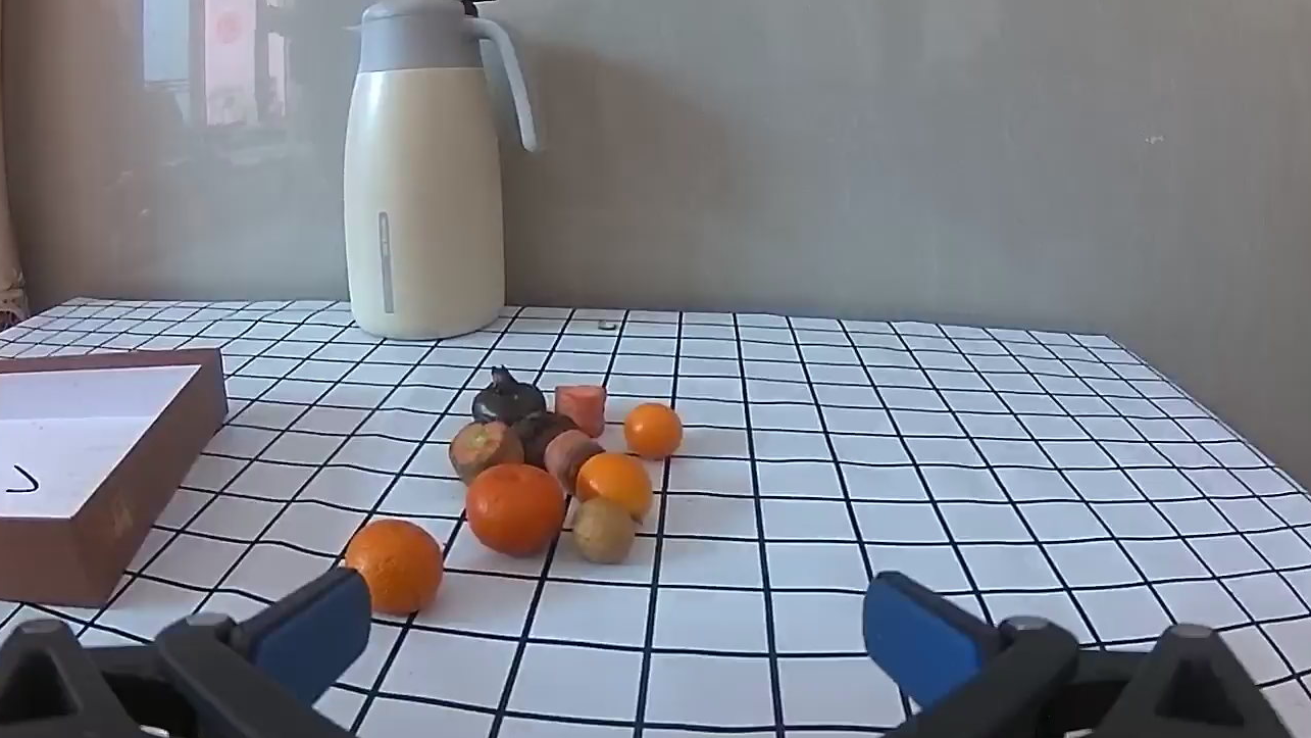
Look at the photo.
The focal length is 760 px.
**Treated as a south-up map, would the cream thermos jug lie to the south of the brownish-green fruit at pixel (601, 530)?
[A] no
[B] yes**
[B]

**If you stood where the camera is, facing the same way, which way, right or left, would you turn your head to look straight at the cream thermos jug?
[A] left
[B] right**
[A]

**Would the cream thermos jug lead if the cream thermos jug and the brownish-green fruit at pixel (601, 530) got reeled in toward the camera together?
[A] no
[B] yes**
[A]

